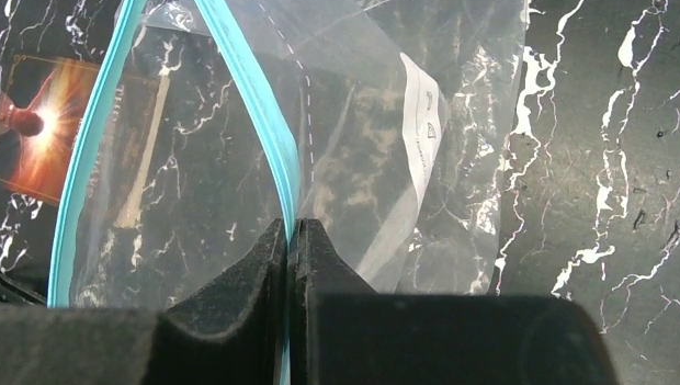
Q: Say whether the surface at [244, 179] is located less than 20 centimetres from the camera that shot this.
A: No
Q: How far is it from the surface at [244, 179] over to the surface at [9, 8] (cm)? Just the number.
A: 36.5
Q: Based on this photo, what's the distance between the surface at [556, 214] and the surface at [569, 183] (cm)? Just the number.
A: 2.3
